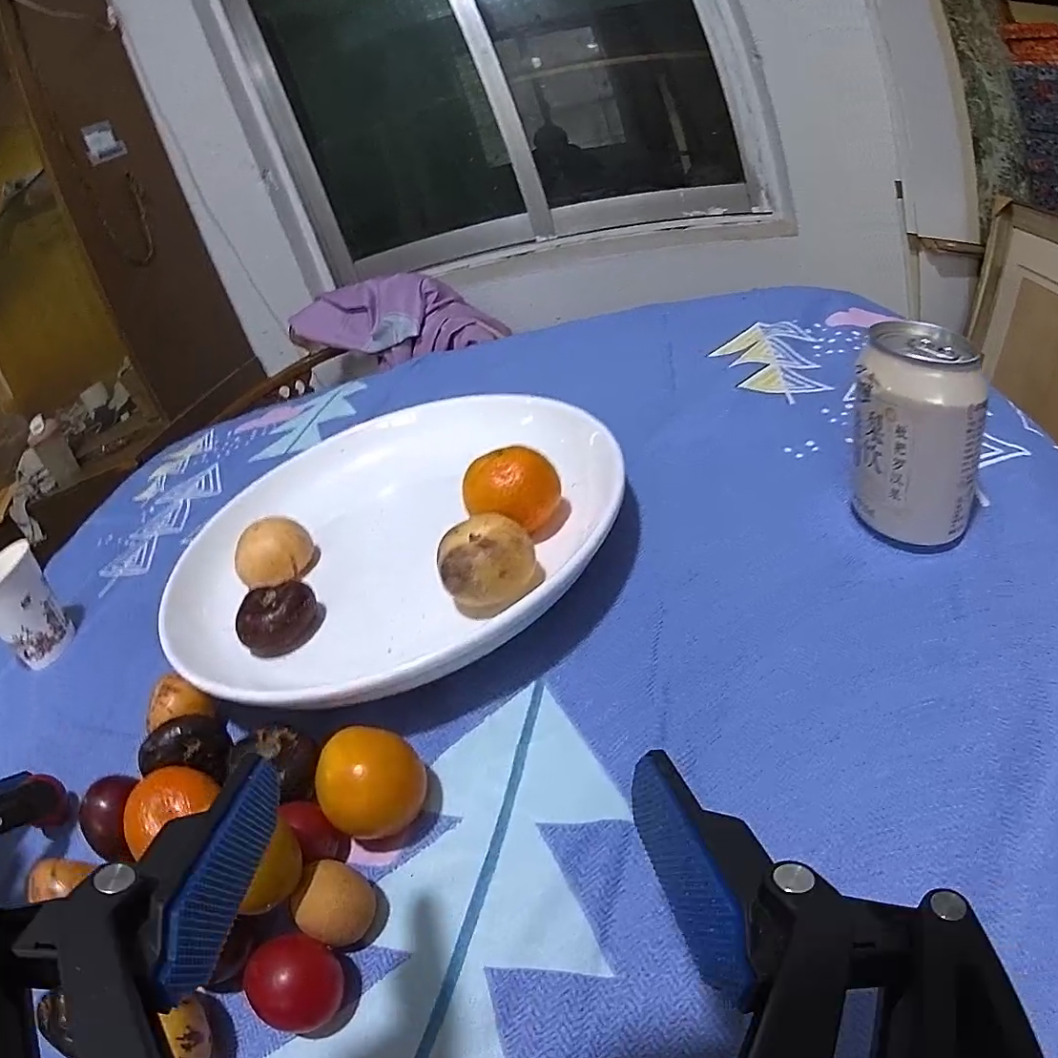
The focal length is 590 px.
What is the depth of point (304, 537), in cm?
32.1
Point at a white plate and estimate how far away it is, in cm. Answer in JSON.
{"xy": [377, 492], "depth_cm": 37.4}
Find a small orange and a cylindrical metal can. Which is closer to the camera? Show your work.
Small orange: pixel (514, 480), depth: about 26.6 cm
Cylindrical metal can: pixel (923, 389), depth: about 16.3 cm
Depths: 16.3 < 26.6
Answer: cylindrical metal can
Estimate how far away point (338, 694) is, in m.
0.205
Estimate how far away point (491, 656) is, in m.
0.245
